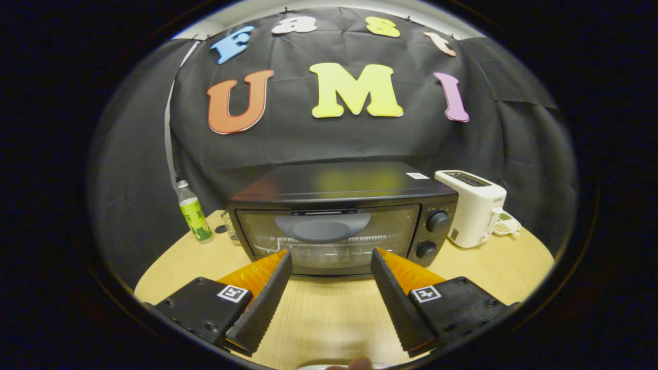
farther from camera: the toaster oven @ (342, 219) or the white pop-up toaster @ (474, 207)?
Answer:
The white pop-up toaster, by depth.
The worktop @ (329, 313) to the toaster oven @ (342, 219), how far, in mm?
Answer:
They're about 185 millimetres apart.
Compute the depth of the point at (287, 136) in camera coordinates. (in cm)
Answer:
It's about 53.0 centimetres away.
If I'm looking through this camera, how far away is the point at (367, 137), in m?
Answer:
About 0.550 metres.
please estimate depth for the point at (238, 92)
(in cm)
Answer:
46.5 centimetres from the camera.
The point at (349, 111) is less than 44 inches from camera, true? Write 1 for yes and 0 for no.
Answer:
1
